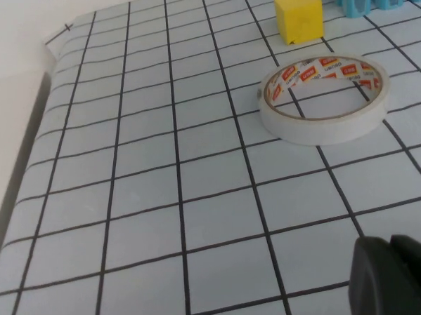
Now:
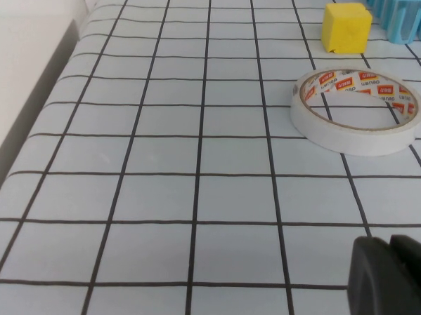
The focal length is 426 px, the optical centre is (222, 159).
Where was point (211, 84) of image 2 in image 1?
[181, 107]
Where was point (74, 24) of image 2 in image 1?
[47, 76]
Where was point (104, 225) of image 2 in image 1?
[98, 277]
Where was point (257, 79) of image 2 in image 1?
[224, 90]
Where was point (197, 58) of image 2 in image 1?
[163, 84]
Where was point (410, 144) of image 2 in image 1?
[383, 120]
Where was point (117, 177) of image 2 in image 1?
[104, 224]
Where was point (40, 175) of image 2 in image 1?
[31, 240]
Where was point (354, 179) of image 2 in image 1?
[333, 170]
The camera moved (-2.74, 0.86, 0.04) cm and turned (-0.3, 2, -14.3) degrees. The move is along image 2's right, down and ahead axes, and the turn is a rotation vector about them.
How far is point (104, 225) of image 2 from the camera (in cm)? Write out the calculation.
Match in image 1: (98, 277)
Lens distortion: small
With the camera's turn undone = (98, 277) rotated by (0.3, -2, 14.3) degrees = (57, 240)
Disparity in x = 57 - 104 = -47 px
Pixels from centre = 57 - 222 = -165 px
Depth = (focal length · move right - pixels from centre · move ahead) / disparity = (426 · (-2.74) - (-165) · 0.04) / (-47) = (-1167.24 - (-6.6)) / (-47) = -1160.64 / (-47) = 24.7 cm
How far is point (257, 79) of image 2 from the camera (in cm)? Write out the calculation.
Match in image 1: (224, 90)
Lens distortion: small
With the camera's turn undone = (224, 90) rotated by (0.3, -2, 14.3) degrees = (227, 89)
Disparity in x = 227 - 257 = -30 px
Pixels from centre = 227 - 222 = 5 px
Depth = (focal length · move right - pixels from centre · move ahead) / disparity = (426 · (-2.74) - 5 · 0.04) / (-30) = (-1167.24 - 0.2) / (-30) = -1167.44 / (-30) = 38.9 cm
